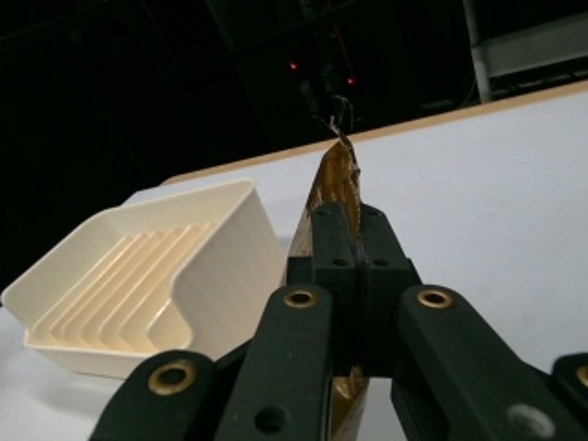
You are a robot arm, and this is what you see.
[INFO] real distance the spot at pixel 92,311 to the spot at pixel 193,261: 5.6 inches.
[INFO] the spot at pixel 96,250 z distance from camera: 16.5 inches.
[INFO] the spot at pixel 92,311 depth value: 13.2 inches.
